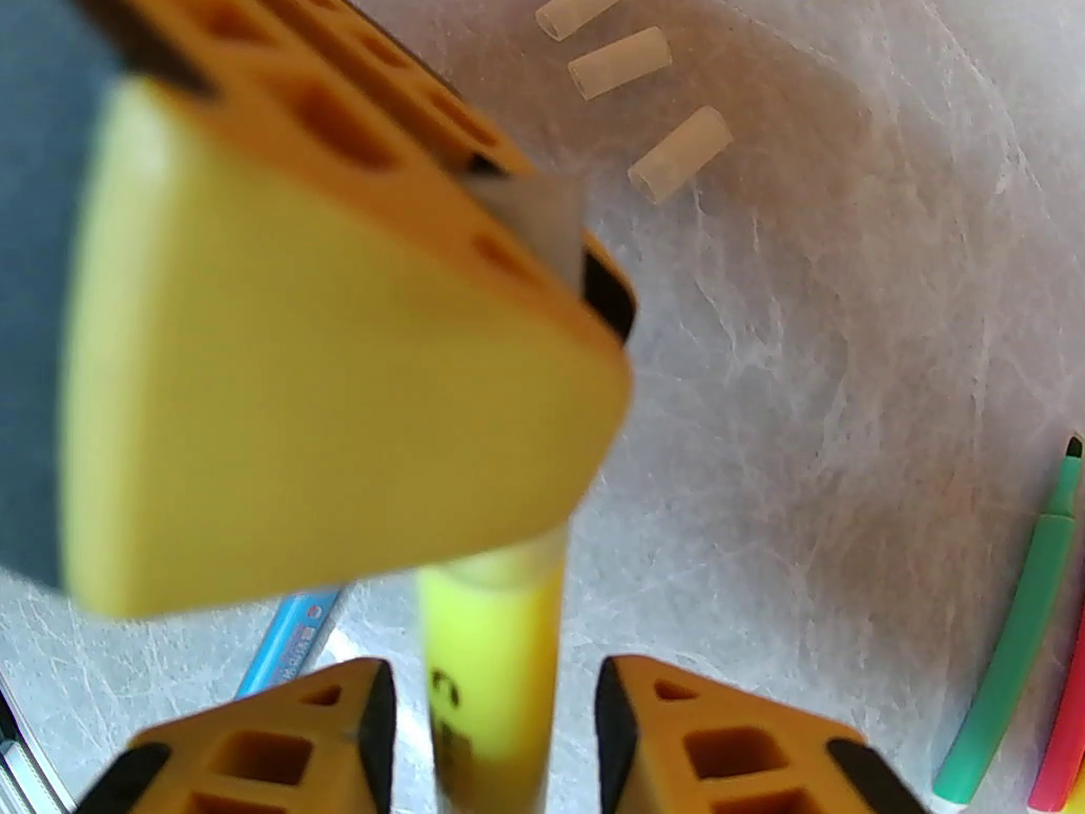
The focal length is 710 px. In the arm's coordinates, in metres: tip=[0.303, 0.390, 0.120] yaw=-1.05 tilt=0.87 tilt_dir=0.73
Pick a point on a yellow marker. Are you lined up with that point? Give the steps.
Yellow marker: at (492, 631)
Spot straight below the gripper: (492, 666)
Error right in the picture ≈ 0.005 m
Error up in the picture ≈ 0.007 m
Picture right, in the arm's axes = (cos(yaw), sin(yaw)) = (cos(-1.05), sin(-1.05)) = (0.498, -0.867)
Picture up, in the arm's axes = (-sin(yaw), cos(yaw)) = (0.867, 0.498)
Move = error right × picture right + error up × picture up = 0.005 × (0.498, -0.867) + 0.007 × (0.867, 0.498) = (0.009, -0.001) m
Target = tip + move = (0.303, 0.390) + (0.009, -0.001) = (0.312, 0.389) m
Length of the move = √(0.009² + (-0.001)²) = 0.009 m
Lined up (within 0.02 m)? 0.009 < 0.02, so yes
